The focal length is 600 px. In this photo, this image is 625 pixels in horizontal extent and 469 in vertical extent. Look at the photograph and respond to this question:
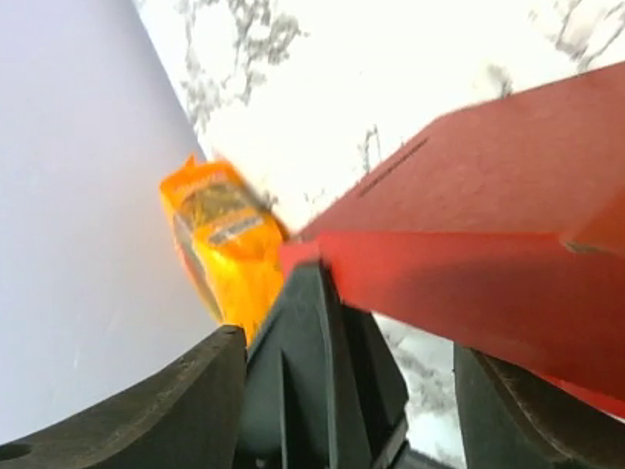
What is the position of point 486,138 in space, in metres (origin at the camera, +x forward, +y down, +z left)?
(0.175, -0.028, -0.051)

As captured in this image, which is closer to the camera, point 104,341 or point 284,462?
point 284,462

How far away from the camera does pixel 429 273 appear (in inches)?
5.37

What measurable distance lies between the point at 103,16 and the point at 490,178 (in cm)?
65.4

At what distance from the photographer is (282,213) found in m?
0.51

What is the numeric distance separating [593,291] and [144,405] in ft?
0.24

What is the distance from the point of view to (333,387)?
0.20m

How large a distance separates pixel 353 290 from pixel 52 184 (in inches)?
21.68

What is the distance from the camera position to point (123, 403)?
0.324 feet

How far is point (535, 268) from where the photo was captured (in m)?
0.10

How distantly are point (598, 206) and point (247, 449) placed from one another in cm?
18.0

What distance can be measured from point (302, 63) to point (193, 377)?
270mm

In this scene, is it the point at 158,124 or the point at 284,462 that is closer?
the point at 284,462

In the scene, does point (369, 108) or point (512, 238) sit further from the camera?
point (369, 108)

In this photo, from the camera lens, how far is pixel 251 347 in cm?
21.9

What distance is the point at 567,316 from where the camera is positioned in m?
0.10

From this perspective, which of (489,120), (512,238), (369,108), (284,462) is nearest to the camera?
(512,238)

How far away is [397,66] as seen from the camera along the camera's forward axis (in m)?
0.26

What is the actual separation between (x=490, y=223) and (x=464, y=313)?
0.02 m

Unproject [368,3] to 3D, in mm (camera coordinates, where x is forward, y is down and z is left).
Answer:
(263, -100, -25)

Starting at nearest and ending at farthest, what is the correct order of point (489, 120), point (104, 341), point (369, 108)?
point (489, 120)
point (369, 108)
point (104, 341)

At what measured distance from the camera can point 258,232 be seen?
51.0 cm

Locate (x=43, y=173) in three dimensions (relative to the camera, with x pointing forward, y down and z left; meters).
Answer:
(0.654, -0.062, 0.277)
